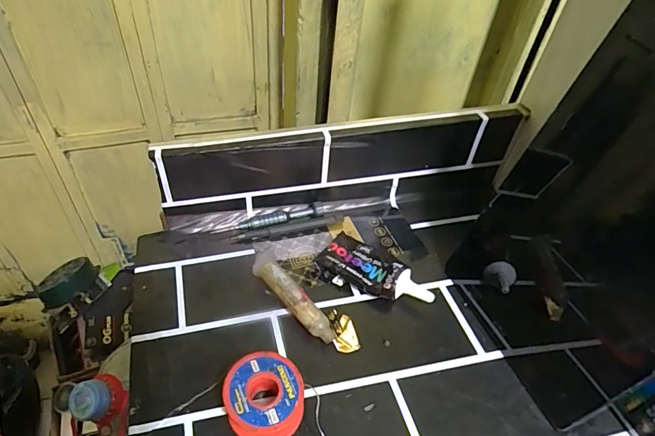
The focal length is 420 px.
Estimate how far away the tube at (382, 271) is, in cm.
36.6
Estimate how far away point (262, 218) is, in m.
0.41
